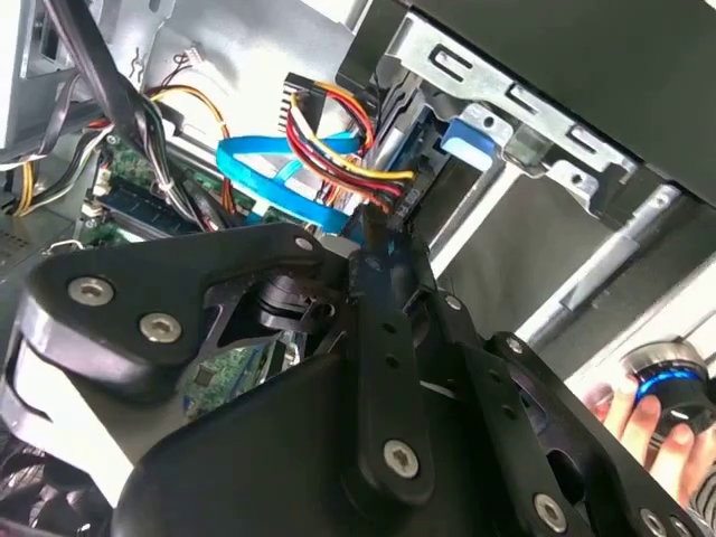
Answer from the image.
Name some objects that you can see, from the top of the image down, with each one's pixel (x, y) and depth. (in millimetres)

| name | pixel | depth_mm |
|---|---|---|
| black cable bundle | [76, 27] | 156 |
| silver metal bracket | [423, 49] | 119 |
| black cable bundle | [60, 112] | 214 |
| green circuit board | [125, 162] | 301 |
| black cable bundle | [65, 179] | 306 |
| multicolored power cable | [382, 188] | 151 |
| blue flat cable | [274, 191] | 153 |
| green circuit board | [97, 235] | 330 |
| silver metal bracket | [623, 244] | 144 |
| green circuit board | [217, 380] | 405 |

